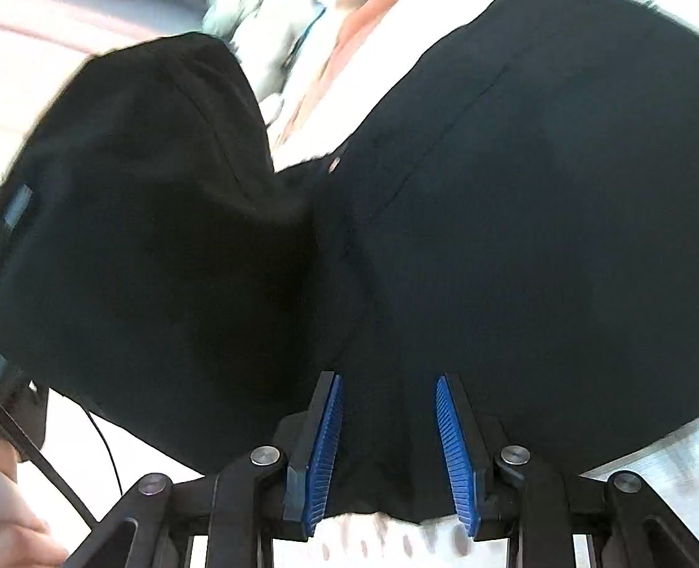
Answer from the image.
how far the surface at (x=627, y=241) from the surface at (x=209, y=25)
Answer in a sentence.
As the crow flies, the surface at (x=627, y=241) to the surface at (x=209, y=25) is 1593 millimeters.
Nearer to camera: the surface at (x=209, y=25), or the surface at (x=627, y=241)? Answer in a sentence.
Of the surface at (x=209, y=25) and the surface at (x=627, y=241), the one in front from the camera's view is the surface at (x=627, y=241).
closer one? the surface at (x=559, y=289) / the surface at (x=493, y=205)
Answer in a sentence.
Of the surface at (x=559, y=289) and the surface at (x=493, y=205), nearest the camera position is the surface at (x=559, y=289).
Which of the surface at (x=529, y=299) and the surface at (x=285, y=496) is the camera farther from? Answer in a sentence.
Between the surface at (x=529, y=299) and the surface at (x=285, y=496), the one lying at greater depth is the surface at (x=529, y=299).
